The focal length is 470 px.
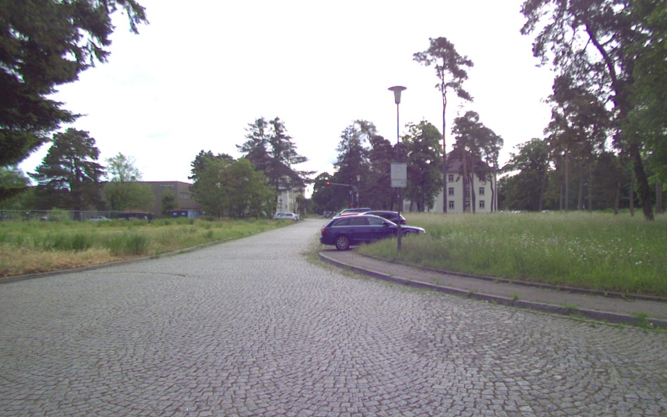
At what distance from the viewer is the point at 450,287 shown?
387 inches

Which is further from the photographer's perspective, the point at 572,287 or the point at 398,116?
the point at 398,116

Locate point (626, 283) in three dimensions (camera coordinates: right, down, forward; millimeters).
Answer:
(5311, 1322, 8232)

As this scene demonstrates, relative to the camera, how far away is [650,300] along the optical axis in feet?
24.9

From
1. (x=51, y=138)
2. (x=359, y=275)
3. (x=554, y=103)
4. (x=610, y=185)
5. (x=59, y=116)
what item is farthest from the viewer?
(x=554, y=103)

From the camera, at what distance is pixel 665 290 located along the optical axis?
772cm

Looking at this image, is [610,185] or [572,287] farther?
[610,185]

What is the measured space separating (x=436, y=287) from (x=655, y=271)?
424cm

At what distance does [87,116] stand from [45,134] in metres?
1.20

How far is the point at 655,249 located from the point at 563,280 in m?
6.84

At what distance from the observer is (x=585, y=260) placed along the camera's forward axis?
9910 mm

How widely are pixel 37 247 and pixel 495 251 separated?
1617cm

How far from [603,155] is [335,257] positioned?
937 inches

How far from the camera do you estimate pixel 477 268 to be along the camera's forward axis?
11146 millimetres

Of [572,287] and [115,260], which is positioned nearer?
[572,287]

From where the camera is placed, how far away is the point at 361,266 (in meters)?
14.1

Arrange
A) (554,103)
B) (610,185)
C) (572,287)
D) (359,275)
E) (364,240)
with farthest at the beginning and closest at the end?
(554,103) → (610,185) → (364,240) → (359,275) → (572,287)

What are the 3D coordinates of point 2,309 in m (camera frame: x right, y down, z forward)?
(-5.63, 1.68, 8.44)

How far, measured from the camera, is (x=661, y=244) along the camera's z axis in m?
13.7

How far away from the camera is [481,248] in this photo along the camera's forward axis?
1224cm

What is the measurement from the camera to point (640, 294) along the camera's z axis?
7.85 m

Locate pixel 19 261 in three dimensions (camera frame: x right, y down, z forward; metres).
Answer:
(-9.14, 1.50, 14.42)

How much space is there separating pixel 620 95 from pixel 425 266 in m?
25.7
